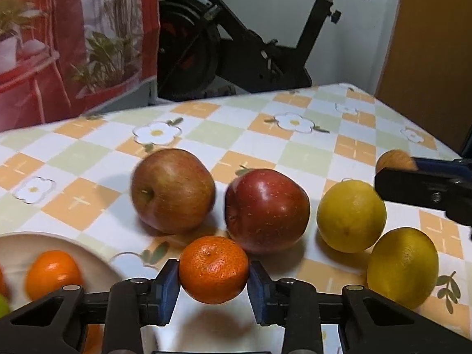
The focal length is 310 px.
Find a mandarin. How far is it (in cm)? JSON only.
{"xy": [213, 270], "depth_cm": 13.4}
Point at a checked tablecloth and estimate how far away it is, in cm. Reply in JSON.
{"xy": [74, 168], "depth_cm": 29.5}
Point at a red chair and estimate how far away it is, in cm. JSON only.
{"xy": [41, 62], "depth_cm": 72.0}
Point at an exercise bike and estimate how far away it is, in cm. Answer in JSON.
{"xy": [251, 36], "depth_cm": 92.2}
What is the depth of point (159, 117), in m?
0.385
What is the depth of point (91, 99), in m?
0.970
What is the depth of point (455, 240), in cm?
24.0
